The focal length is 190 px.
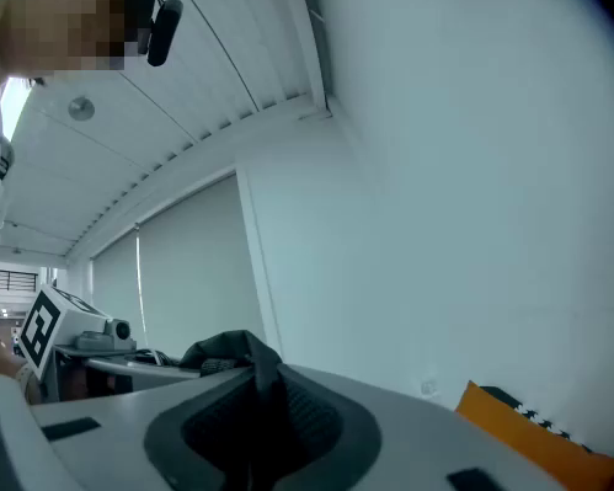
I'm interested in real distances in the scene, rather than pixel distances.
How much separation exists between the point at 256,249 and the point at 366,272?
799mm

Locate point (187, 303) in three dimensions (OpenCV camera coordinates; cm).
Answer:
(-114.4, 55.2, 149.9)

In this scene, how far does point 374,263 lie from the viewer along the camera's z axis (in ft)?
3.952

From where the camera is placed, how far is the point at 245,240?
155.6 centimetres

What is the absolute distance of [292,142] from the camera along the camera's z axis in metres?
1.545

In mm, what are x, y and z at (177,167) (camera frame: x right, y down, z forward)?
(-1353, -885, 1649)

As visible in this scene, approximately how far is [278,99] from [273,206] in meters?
1.097

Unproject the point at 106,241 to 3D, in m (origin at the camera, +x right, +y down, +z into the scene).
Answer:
(-3.141, -0.155, 1.927)

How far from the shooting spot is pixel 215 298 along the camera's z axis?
4.809ft

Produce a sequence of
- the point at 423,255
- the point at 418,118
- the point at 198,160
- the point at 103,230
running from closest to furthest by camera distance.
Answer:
1. the point at 418,118
2. the point at 423,255
3. the point at 198,160
4. the point at 103,230

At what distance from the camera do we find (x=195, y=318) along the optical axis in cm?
144.9

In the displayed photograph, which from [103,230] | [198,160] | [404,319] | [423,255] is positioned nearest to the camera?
[423,255]

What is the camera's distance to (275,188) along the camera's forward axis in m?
1.458

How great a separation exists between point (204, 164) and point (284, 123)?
88.9 centimetres

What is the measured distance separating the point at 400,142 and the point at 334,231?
67.8 centimetres

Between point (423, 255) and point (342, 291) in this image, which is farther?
point (342, 291)

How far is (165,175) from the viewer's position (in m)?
1.671

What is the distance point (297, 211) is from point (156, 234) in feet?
5.826

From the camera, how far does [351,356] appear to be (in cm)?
109.6

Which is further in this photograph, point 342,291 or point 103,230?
point 103,230

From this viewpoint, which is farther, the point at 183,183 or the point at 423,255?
the point at 183,183

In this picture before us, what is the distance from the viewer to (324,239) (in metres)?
1.303

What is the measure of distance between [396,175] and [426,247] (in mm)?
415
